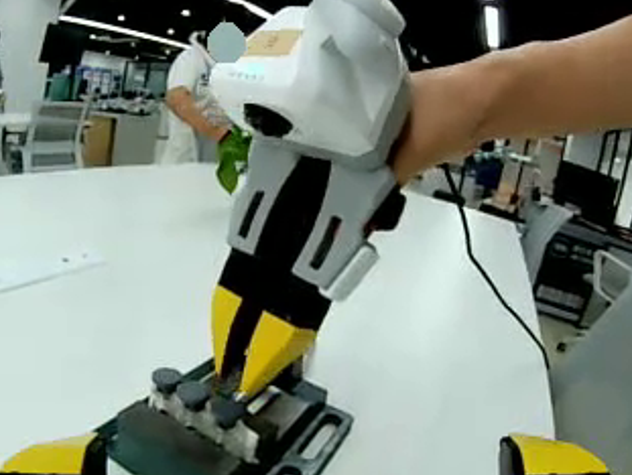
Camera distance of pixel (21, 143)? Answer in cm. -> It's roughly 300.3 centimetres from the lens.
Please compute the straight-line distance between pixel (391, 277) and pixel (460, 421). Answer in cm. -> It's about 39.0 centimetres.
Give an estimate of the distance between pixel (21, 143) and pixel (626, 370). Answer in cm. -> I'd say 401.3 centimetres.
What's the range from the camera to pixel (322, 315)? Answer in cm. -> Approximately 21.1 centimetres.
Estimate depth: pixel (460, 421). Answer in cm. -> I'd estimate 35.5 centimetres.
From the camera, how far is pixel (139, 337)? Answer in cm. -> 38.4 centimetres, roughly.
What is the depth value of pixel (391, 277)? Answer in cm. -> Looks like 73.1 centimetres.
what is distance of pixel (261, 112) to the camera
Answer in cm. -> Approximately 17.2 centimetres.
